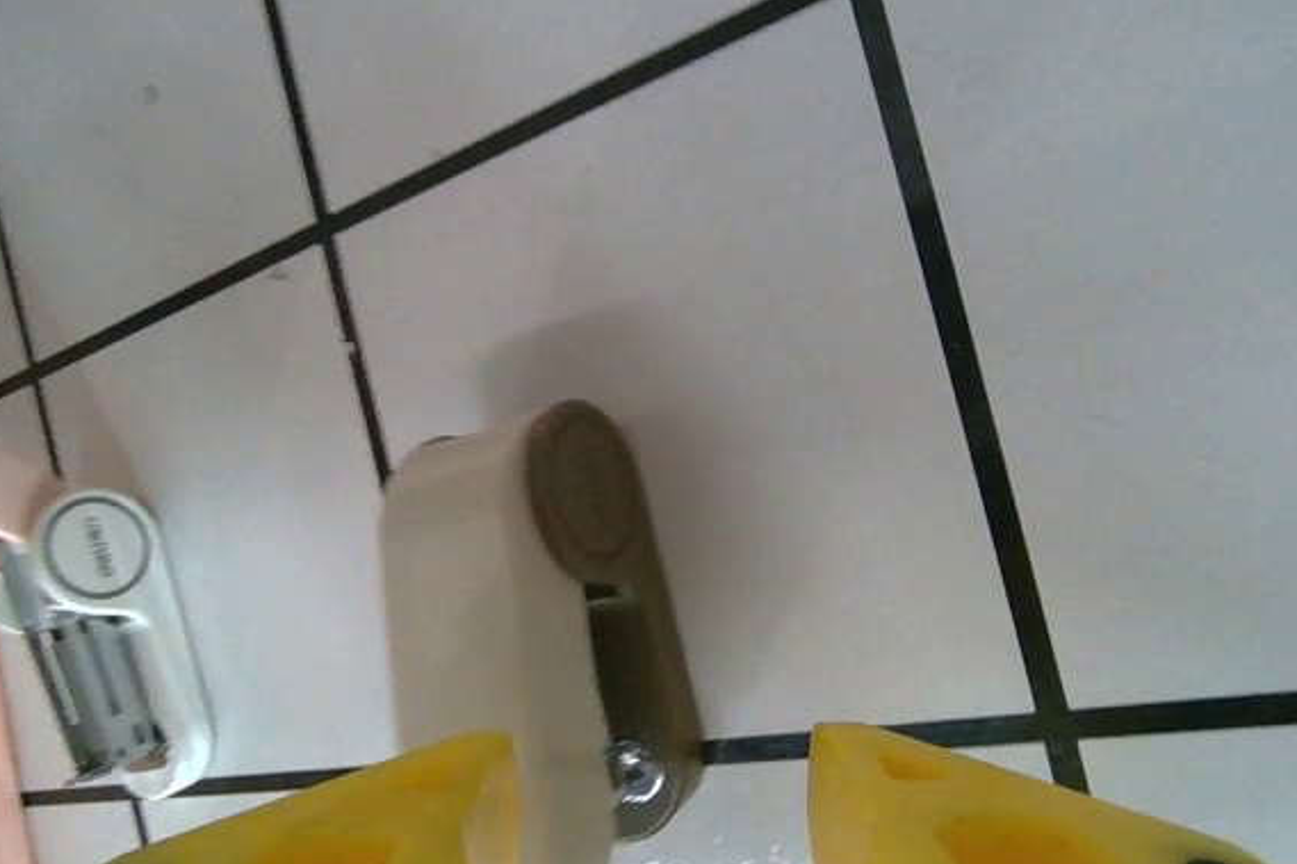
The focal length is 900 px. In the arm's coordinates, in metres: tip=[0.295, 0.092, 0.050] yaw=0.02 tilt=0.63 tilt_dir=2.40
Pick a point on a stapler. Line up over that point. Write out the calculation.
Stapler: pixel (64, 568)
Going straight down, the gripper lands at: (791, 668)
Gap right in the image ≈ -0.140 m
Gap up in the image ≈ 0.009 m
Image right, in the arm's axes = (cos(yaw), sin(yaw)) = (cos(0.02), sin(0.02)) = (1.000, 0.020)
Image up, in the arm's axes = (-sin(yaw), cos(yaw)) = (-0.020, 1.000)
Move = gap right × image right + gap up × image up = -0.140 × (1.000, 0.020) + 0.009 × (-0.020, 1.000) = (-0.140, 0.006) m
New position = tip + move = (0.295, 0.092) + (-0.140, 0.006) = (0.155, 0.098) m
Length of the move = √((-0.140)² + 0.006²) = 0.140 m
Lined up before the move (within 0.02 m)? 0.140 ≥ 0.02, so no
